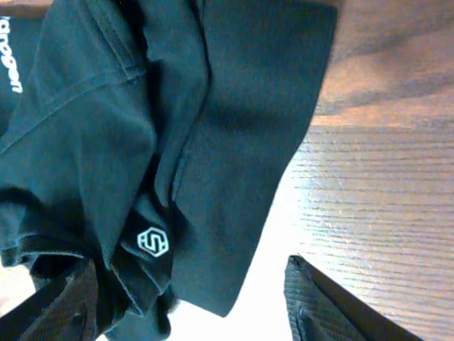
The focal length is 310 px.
1. In this image, should the gripper shift left or right to widen the gap between itself and the garment @ column 99, row 122?
Right
2. With the gripper camera fixed, should the small white logo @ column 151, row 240 be shifted right or left to centre it horizontally?
Right
3. Which way in the image, up or down, should the robot move the small white logo to put it at the garment @ column 99, row 122?
Up
